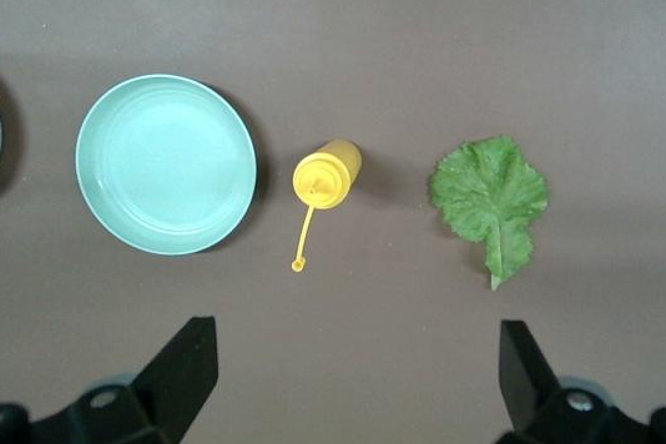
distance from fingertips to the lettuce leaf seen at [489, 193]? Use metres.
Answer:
Close to 0.39 m.
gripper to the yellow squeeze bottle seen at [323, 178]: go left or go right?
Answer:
Left!
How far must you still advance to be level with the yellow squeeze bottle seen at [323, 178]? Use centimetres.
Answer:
It's 23 cm.
